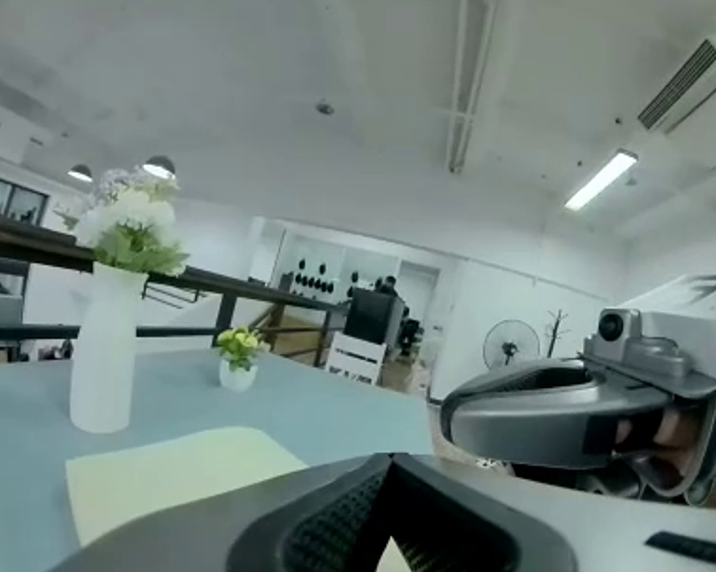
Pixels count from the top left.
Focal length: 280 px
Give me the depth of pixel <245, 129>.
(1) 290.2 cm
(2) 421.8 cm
(2) 421.8 cm

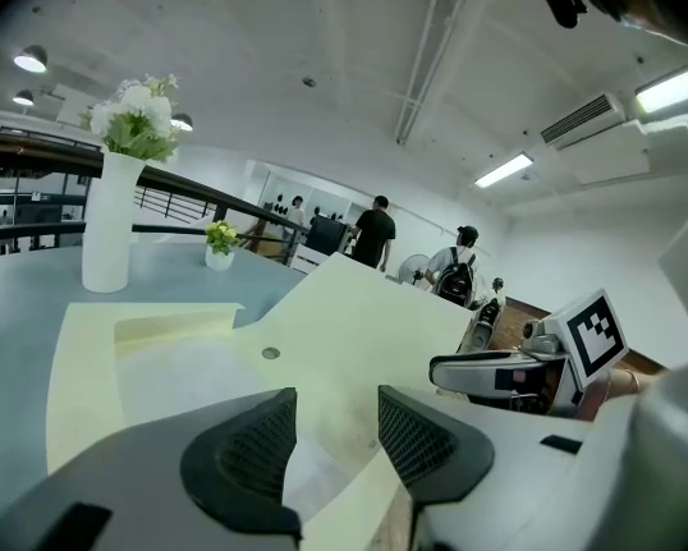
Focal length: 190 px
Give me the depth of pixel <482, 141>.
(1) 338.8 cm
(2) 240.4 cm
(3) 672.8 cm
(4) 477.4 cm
(2) 240.4 cm

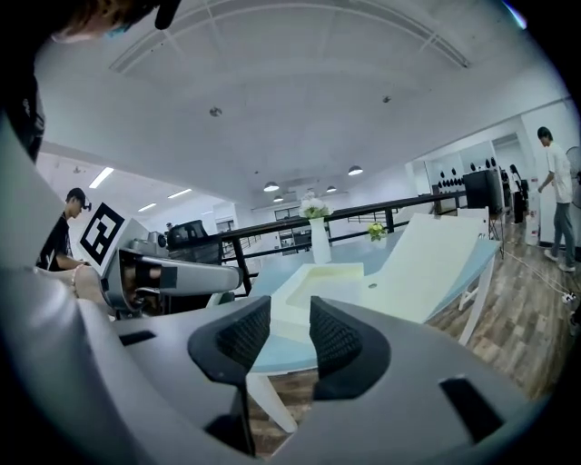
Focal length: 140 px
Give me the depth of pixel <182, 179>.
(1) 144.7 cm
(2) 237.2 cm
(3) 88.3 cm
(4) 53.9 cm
(2) 237.2 cm

